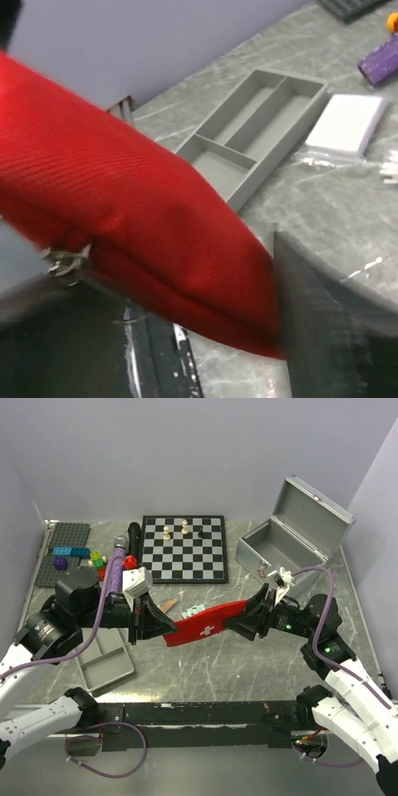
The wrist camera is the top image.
Order pixel (355, 279) and pixel (107, 317) by distance to the camera: which is closest?

Closer: pixel (107, 317)

Compare pixel (325, 285) with pixel (353, 18): which one is closer to the camera?

Pixel (325, 285), it seems.

Could you estimate how far pixel (167, 8) is from the camera, in m?

Around 0.723 m.

Depth-wise, which is further back, pixel (386, 169) or pixel (101, 148)?

My answer is pixel (386, 169).

How far apart, point to point, are pixel (325, 285) and pixel (355, 279), in m?

Just about 0.338 m.

How far is pixel (107, 317) located from pixel (167, 8), in m?

Approximately 0.700 m.

How far from pixel (353, 18) is pixel (101, 148), in m?

That's roughly 0.656 m.

